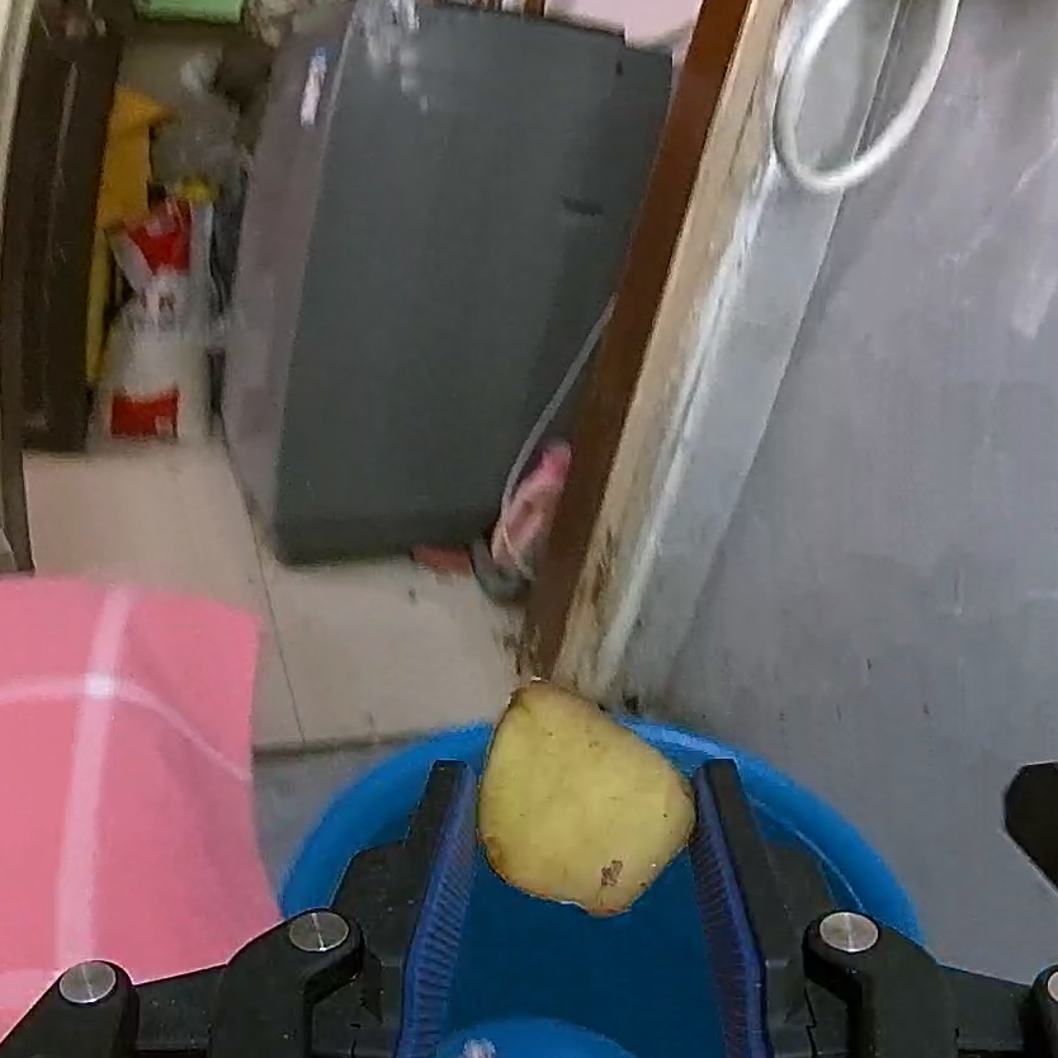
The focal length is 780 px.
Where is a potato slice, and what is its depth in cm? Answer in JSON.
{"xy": [581, 808], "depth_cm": 11.2}
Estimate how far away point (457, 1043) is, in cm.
45.8
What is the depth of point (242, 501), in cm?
127.1
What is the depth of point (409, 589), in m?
1.19
